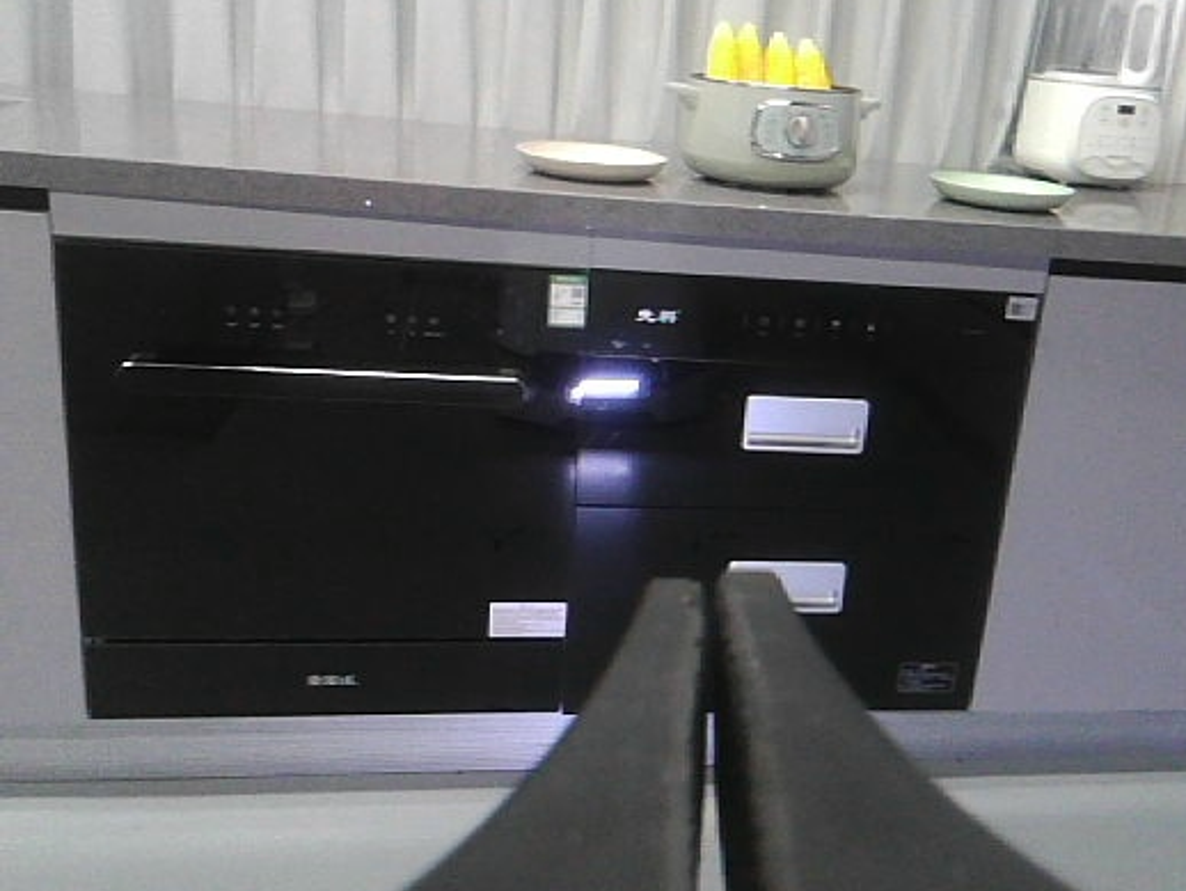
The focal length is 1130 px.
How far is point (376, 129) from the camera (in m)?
1.72
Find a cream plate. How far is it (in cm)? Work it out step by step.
Position in the image: (594, 159)
Edge pixels: (519, 156), (663, 168)
Apparent size = sqrt((663 - 519)^2 + (168 - 156)^2) = 144 px
True size ≈ 18.1 cm
Depth = focal length * true size / apparent size = 1130 * 18.1 / 144 = 142.0 cm
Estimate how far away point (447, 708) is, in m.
1.51
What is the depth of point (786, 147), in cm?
144.1
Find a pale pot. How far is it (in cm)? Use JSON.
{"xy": [775, 133], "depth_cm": 143.7}
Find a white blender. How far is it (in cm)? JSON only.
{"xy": [1093, 74], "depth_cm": 189.1}
